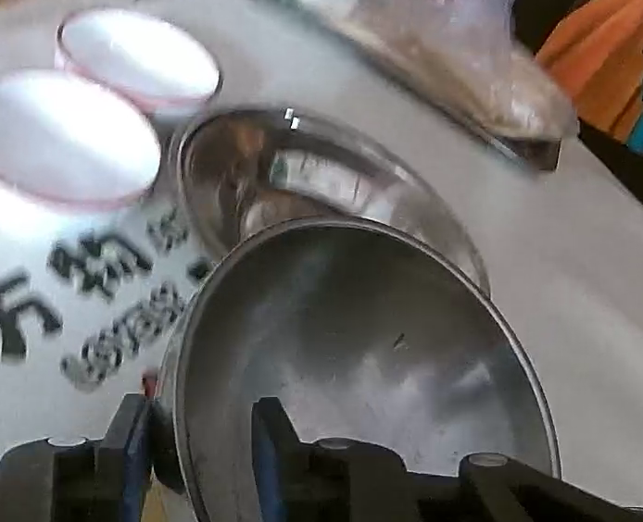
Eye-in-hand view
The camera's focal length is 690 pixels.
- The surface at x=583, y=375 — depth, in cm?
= 40.2
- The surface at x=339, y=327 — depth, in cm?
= 20.4
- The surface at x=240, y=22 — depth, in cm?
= 51.5
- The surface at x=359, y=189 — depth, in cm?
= 38.3
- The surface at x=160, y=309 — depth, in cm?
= 28.3
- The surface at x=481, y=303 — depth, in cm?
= 21.1
